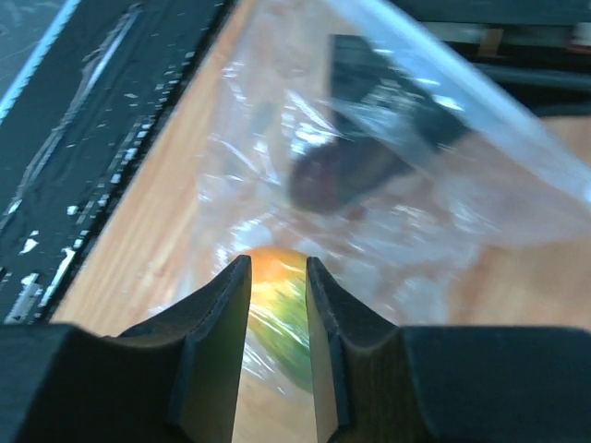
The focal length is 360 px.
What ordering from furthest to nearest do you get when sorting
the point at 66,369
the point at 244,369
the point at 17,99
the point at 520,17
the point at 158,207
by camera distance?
the point at 17,99 → the point at 158,207 → the point at 244,369 → the point at 520,17 → the point at 66,369

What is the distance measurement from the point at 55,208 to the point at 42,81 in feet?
0.37

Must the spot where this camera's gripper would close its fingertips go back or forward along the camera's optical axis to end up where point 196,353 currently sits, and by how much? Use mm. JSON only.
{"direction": "back", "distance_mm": 86}

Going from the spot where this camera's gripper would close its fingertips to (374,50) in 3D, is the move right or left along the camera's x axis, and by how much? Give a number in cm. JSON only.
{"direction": "right", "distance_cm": 3.9}

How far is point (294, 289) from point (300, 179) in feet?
0.28

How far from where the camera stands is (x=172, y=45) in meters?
0.30

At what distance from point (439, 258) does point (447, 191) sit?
5.1cm

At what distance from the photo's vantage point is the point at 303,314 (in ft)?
0.76

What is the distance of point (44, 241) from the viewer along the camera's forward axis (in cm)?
28.1

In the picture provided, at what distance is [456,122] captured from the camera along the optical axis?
14.2 centimetres

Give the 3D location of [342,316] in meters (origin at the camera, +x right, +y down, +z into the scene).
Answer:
(0.012, 0.023, 0.086)

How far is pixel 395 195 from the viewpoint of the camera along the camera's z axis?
10.52 inches

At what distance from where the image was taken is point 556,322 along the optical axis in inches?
9.60

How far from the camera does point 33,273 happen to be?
0.911 feet

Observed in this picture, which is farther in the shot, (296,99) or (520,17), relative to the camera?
(296,99)

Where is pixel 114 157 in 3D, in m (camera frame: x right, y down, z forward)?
(-0.145, -0.050, 0.290)

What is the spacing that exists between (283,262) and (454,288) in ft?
0.40

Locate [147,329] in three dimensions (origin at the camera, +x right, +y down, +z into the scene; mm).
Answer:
(-31, 23, 76)

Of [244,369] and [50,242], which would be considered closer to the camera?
[244,369]

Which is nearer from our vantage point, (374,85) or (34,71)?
(374,85)

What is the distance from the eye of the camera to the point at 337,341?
67 mm

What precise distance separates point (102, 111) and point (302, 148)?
0.559ft

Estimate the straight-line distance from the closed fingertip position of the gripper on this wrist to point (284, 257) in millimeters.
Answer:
94

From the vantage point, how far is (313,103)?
28.5 centimetres

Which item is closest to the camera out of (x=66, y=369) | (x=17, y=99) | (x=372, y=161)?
(x=66, y=369)

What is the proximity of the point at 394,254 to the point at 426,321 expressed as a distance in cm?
5.1

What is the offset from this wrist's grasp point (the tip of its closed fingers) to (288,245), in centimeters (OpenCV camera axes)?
(0.3, 0.0, 11.8)
